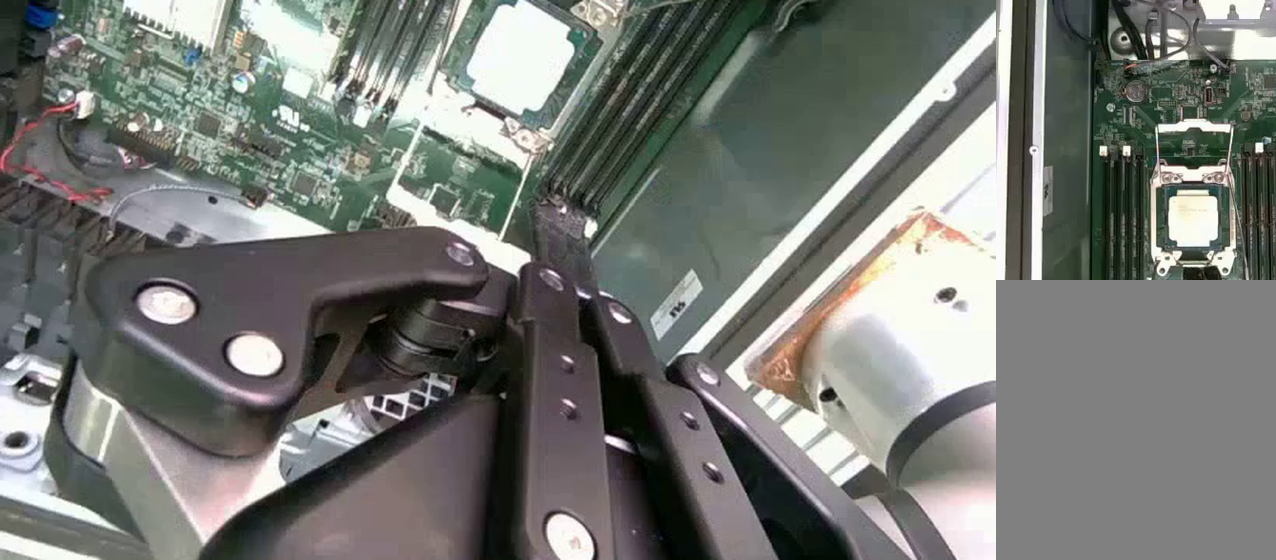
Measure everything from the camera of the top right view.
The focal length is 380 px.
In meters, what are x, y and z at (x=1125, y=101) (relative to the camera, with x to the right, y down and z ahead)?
(-0.008, -0.035, 0.347)

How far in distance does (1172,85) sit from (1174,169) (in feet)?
0.257

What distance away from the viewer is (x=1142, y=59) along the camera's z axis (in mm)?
341

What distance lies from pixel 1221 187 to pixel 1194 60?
120 millimetres

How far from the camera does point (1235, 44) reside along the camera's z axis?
0.346 meters

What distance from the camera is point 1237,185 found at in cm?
33.6

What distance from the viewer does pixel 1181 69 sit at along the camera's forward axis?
1.140ft

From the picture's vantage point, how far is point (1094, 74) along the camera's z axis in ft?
1.153

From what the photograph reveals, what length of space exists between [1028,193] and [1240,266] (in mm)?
211

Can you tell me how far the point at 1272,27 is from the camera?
1.108 feet

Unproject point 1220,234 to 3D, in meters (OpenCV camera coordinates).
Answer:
(0.076, 0.085, 0.334)

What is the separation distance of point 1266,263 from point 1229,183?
7.9cm

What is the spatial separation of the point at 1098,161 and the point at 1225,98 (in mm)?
130

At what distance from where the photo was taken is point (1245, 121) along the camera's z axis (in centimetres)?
34.1

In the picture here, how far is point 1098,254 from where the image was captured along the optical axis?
13.89 inches

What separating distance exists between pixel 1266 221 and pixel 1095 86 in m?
0.197

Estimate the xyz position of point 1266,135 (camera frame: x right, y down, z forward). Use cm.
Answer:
(11.9, -0.4, 33.7)

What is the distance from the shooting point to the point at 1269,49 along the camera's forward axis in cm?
34.1
